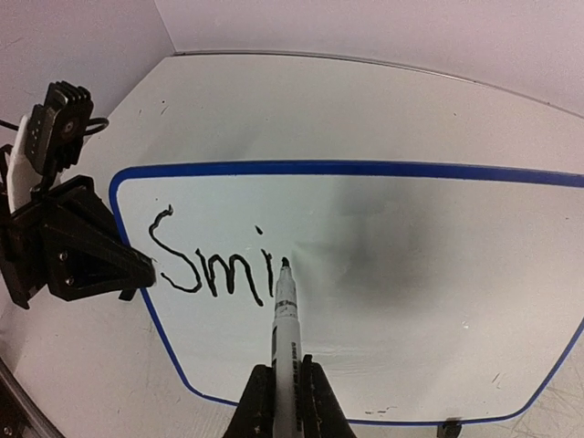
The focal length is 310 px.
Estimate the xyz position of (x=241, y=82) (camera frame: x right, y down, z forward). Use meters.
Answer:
(-0.079, -0.245, 0.522)

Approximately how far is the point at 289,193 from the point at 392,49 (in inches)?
19.60

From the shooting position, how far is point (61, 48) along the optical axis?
0.425 meters

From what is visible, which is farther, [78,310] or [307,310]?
[78,310]

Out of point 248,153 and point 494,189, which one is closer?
point 494,189

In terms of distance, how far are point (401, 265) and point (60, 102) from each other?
0.662ft

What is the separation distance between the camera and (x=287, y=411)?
68 millimetres

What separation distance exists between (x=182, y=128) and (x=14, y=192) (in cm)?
35.8

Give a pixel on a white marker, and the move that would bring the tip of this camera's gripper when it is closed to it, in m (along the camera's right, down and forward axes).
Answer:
(285, 328), offset (-0.003, -0.013, 0.011)

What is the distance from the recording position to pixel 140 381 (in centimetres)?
28.2

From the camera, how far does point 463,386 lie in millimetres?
172

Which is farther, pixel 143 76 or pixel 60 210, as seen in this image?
pixel 143 76

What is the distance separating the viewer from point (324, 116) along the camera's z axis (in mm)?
435

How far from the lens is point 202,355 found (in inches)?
8.43

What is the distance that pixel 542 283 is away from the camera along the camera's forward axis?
12.7 centimetres

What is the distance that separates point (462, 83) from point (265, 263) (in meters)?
0.479

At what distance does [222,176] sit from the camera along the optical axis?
14.5 cm

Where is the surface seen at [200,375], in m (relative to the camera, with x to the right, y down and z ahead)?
(-0.070, 0.127, 0.229)
